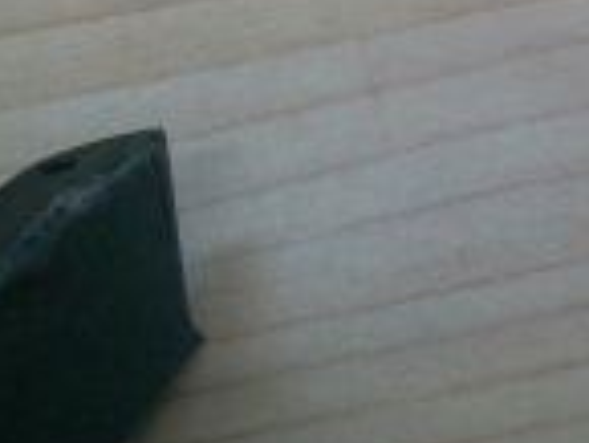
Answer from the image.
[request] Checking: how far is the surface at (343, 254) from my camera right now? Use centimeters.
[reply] approximately 10.5cm
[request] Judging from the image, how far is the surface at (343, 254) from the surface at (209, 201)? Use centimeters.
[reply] approximately 1.8cm
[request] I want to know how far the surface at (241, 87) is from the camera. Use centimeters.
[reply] approximately 11.5cm
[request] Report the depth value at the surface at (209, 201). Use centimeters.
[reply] approximately 11.1cm
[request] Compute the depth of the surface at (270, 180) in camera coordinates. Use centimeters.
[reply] approximately 11.0cm
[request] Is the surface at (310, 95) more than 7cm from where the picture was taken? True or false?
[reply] true
